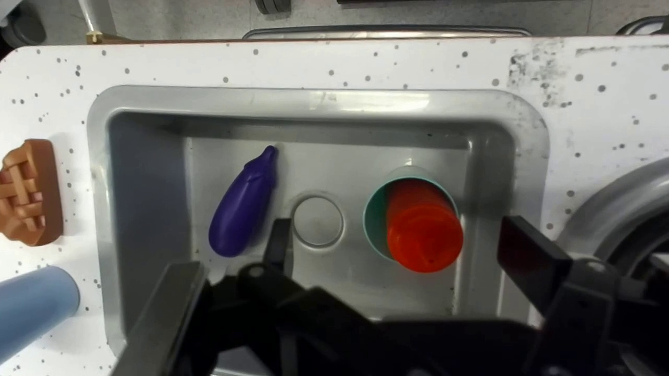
> Can you confirm whether the purple eggplant is narrower than 0.061 m?
yes
> If the sauce bottle stays put, which way does the purple eggplant go to reach it, right or left?
right
> Going by the image alone, is the grey sink located at (313, 102) on the right or the left of the sauce bottle?
left
> Look at the purple eggplant. Is the sauce bottle closer to the camera than that, or farther?
closer
> In the displayed image, does the purple eggplant lie down or up relative to the grey sink located at (313, 102)?
down
> Ignoring left and right, is the sauce bottle up or down from the grey sink located at (313, 102) in the picture?
down
